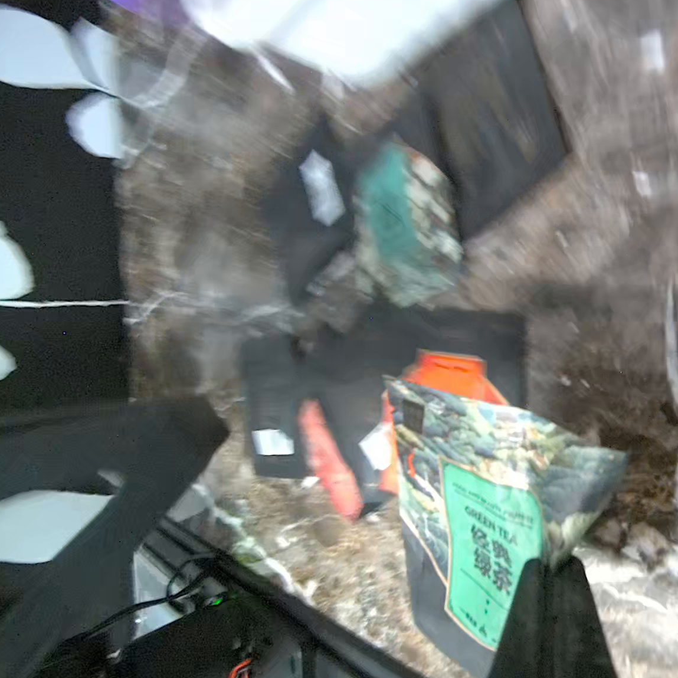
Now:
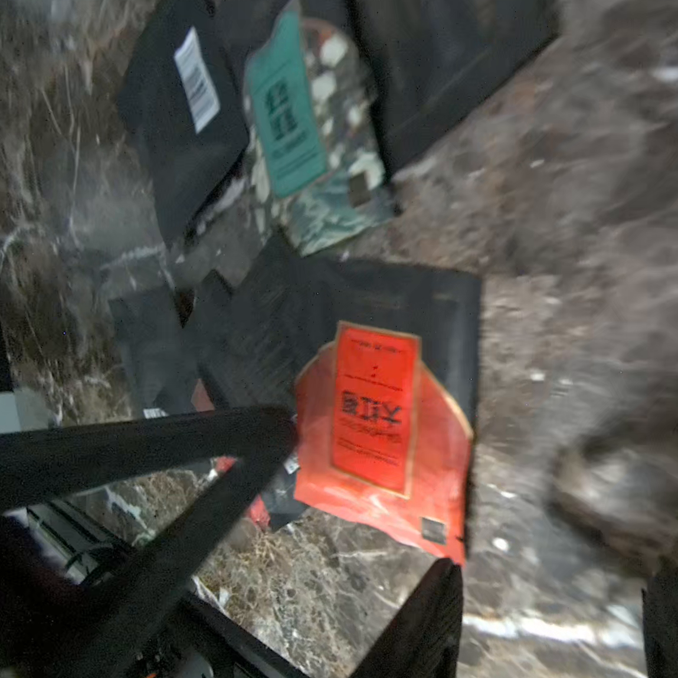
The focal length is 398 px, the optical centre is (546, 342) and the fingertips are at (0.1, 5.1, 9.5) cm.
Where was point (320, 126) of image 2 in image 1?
[417, 221]
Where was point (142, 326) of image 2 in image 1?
[264, 366]
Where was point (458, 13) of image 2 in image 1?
[509, 147]
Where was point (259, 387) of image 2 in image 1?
[359, 405]
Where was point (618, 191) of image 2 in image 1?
[614, 254]
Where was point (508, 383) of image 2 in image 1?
[546, 388]
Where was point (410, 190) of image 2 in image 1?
[479, 260]
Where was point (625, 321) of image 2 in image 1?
[624, 339]
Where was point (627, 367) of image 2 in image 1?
[627, 371]
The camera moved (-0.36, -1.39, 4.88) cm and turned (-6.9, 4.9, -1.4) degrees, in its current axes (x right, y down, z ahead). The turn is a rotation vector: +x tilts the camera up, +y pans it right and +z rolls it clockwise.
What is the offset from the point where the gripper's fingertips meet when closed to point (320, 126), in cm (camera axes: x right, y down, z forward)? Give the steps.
Same point in image 1: (417, 221)
Lens distortion: small
With the camera's turn undone = (417, 221) rotated by (6.9, -4.9, 1.4) degrees = (375, 157)
Parallax in x = 375 - 320 = 55 px
Pixels from centre = 375 - 546 = -171 px
Depth = (focal length * move right - pixels from centre * move ahead) / parallax = (398 * (-0.36) - (-171) * 4.88) / 55 = (-143.28 - (-834.48)) / 55 = 691.2 / 55 = 12.6 cm
Right of the camera ~ -7.2 cm
Down from the camera ~ -6.4 cm
From the fingertips = (right, down, depth) - fingertips = (-7.2, -6.4, 12.6) - (0.1, 5.1, 9.5) = (-7.3, -11.5, 3.1) cm
Is that point where the fingertips would close? no
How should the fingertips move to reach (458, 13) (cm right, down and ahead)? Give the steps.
Same point in image 1: (509, 147)
Lens distortion: small
With the camera's turn undone = (509, 147) rotated by (6.9, -4.9, 1.4) degrees = (476, 79)
Parallax in y = 79 - 13 = 66 px
Pixels from centre = 79 - 342 = -263 px
Depth = (focal length * move down - pixels from centre * move ahead) / parallax = (398 * (-1.39) - (-263) * 4.88) / 66 = (-553.22 - (-1283.44)) / 66 = 730.22 / 66 = 11.1 cm
Right of the camera ~ -2.5 cm
Down from the camera ~ -8.6 cm
From the fingertips = (right, down, depth) - fingertips = (-2.5, -8.6, 11.1) - (0.1, 5.1, 9.5) = (-2.6, -13.7, 1.6) cm
Is that point where the fingertips would close? no
